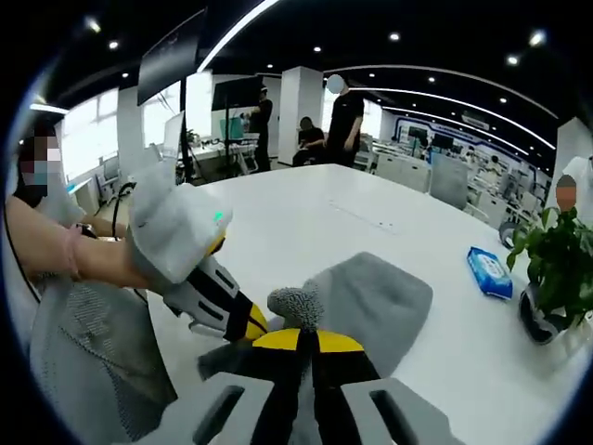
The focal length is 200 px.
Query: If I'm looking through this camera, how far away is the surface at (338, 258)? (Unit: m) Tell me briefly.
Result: The surface at (338, 258) sits about 0.380 metres away.
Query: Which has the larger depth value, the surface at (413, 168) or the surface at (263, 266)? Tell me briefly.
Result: The surface at (413, 168) is deeper.
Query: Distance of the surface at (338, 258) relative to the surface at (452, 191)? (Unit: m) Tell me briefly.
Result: That's roughly 1.447 metres.
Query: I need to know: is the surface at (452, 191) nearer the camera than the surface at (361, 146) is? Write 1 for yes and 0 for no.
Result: 1
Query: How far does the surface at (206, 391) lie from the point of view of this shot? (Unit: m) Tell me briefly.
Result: Depth: 0.042 metres.
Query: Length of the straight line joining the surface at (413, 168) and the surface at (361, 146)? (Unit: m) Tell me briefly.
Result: Looks like 0.817 metres.
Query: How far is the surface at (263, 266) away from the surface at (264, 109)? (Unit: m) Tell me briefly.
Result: Close to 2.617 metres.
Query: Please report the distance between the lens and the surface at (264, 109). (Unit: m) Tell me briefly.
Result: 2.349 metres from the camera.
